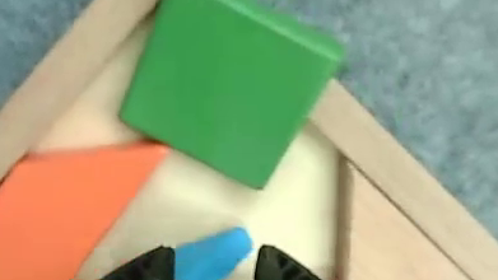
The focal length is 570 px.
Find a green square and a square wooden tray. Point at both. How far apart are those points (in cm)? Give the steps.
Green square: at (228, 74), depth ≈ 11.4 cm
Square wooden tray: at (49, 74), depth ≈ 12.2 cm
Offset in the image plane ≈ 3.8 cm
Depth offset = 12.2 − 11.4 = 0.8 cm
Distance = √(offset in the image plane² + depth offset²) = √(3.8² + 0.8²) = 3.9 cm
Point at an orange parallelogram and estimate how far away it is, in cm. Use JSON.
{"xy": [43, 228], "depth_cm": 13.1}
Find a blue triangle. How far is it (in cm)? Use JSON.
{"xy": [206, 261], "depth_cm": 12.7}
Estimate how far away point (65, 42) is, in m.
0.120
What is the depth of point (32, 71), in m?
0.129
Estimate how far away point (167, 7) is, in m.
0.110
